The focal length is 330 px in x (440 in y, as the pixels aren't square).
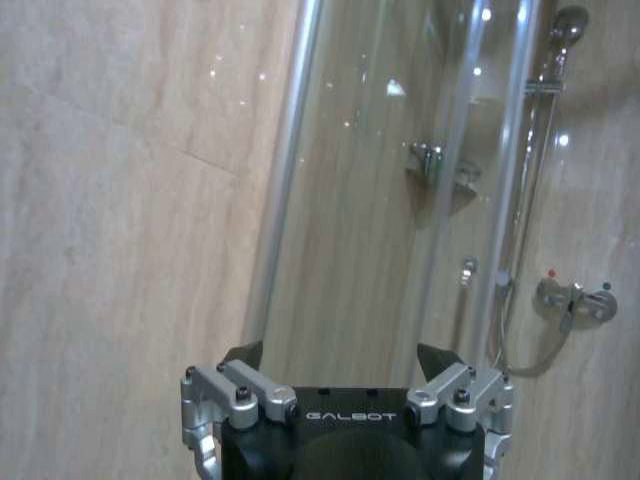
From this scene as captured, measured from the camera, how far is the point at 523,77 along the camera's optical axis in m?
0.476

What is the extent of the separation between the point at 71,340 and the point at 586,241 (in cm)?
132.7

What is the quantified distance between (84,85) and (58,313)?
245 mm

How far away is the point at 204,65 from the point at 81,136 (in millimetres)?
216

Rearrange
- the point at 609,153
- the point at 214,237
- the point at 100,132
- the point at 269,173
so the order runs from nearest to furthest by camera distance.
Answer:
1. the point at 100,132
2. the point at 214,237
3. the point at 269,173
4. the point at 609,153

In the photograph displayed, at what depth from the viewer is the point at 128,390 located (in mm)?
546

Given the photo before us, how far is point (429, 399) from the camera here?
0.123 meters

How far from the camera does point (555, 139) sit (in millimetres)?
1101

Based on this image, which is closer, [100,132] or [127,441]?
[100,132]

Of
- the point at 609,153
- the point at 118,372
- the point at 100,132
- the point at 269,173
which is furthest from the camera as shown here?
the point at 609,153

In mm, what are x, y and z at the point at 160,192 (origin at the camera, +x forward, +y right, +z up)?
(547, -279, 65)

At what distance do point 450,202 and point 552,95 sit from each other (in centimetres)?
89.2

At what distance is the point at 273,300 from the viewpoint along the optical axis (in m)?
0.713

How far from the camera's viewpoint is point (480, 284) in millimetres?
492

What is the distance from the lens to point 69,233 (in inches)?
18.08

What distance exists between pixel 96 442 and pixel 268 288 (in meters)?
0.353

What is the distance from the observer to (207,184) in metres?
0.609

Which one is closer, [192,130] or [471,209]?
[471,209]

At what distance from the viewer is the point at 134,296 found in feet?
1.757

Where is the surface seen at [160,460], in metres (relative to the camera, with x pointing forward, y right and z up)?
(0.605, -0.310, -0.305)

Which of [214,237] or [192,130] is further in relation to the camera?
[214,237]

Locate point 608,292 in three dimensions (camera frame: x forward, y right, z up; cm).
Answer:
(98.0, 85.5, -11.2)

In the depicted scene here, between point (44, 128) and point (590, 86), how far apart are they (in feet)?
4.650
